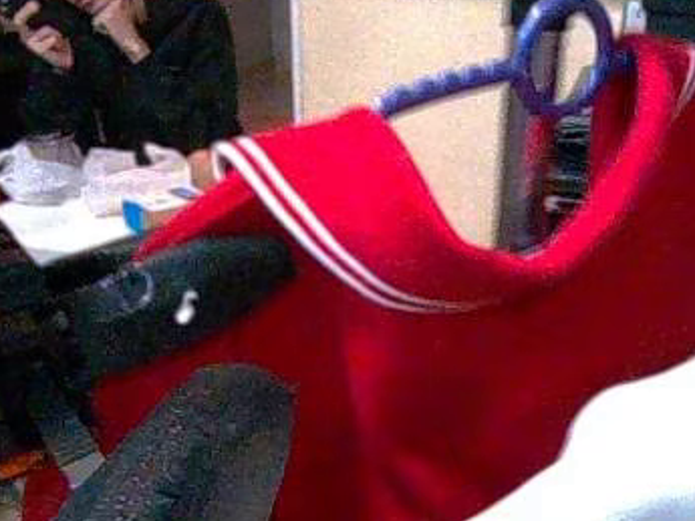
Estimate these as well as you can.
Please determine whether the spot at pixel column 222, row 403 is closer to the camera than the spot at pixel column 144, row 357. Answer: Yes
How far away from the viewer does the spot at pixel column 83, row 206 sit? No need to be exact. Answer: 153 cm
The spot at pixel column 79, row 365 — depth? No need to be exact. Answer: 23 cm
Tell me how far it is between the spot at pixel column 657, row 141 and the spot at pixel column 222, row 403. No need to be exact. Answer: 22 cm
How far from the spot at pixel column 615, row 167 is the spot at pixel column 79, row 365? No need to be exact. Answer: 17 cm
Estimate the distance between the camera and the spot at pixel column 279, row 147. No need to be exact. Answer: 24 cm
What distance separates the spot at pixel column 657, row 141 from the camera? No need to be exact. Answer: 27 cm
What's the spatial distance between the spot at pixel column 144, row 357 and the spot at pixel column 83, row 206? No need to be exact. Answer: 136 cm
